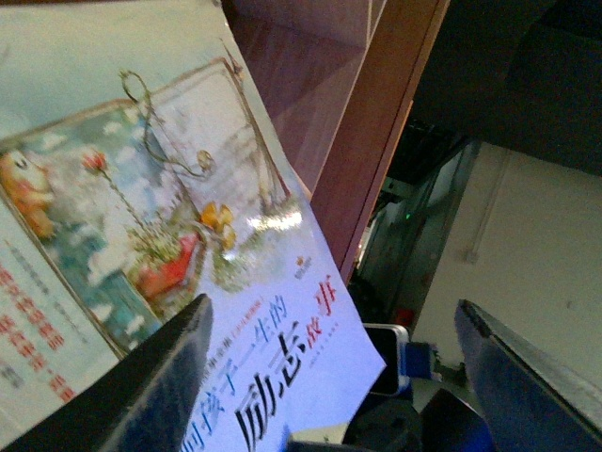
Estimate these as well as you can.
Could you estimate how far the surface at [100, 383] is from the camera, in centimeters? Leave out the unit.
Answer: 6.9
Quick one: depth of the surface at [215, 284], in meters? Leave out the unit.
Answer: 0.151
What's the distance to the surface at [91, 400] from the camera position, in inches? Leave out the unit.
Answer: 2.6
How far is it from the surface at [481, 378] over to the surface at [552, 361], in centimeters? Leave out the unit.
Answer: 1.7
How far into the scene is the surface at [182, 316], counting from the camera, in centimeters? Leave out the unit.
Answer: 9.0
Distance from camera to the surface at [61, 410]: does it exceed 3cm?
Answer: yes
